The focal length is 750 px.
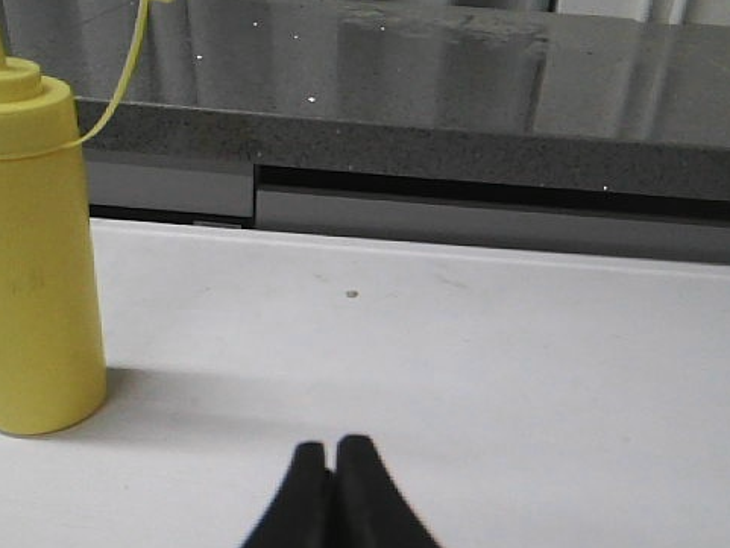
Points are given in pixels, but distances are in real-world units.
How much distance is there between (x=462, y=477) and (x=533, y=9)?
0.900 meters

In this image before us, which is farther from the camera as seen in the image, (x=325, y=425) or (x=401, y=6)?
(x=401, y=6)

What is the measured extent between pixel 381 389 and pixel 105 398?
0.492 ft

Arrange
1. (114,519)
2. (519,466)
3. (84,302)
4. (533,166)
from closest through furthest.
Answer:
1. (114,519)
2. (84,302)
3. (519,466)
4. (533,166)

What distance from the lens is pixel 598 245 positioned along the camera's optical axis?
0.603 metres

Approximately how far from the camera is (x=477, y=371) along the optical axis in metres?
0.444

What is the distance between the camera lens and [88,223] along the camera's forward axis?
13.38 inches

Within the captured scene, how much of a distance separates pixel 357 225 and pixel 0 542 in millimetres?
362

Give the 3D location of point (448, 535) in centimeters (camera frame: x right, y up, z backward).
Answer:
(3.7, -11.5, -33.0)

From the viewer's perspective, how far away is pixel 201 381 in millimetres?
413

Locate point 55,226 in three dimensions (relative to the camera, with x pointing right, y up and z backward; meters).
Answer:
(-0.132, 0.020, -0.314)

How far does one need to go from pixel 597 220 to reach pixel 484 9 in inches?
22.24

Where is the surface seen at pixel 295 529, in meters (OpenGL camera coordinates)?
(-0.008, -0.030, -0.088)

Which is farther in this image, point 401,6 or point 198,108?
point 401,6

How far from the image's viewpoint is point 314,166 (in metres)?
0.560

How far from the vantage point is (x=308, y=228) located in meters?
0.603

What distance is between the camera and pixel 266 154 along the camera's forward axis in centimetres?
55.8

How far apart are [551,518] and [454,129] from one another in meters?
0.296

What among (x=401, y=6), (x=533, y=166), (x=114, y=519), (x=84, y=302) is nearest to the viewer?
(x=114, y=519)

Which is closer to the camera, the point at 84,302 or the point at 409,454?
the point at 84,302

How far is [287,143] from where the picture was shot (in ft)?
1.814

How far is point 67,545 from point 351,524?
26.1cm

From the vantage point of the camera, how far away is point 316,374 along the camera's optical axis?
42.9cm
